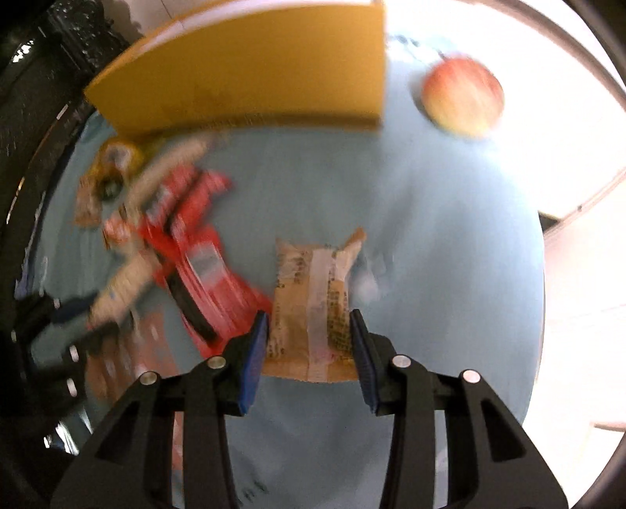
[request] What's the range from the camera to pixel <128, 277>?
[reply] About 15.3cm.
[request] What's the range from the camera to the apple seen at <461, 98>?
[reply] About 12.9cm.
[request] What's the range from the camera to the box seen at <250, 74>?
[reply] About 14.2cm.
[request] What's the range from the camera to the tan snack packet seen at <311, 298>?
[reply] About 11.6cm.
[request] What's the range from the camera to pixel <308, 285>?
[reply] About 11.9cm.
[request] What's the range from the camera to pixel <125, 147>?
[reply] About 19.0cm.
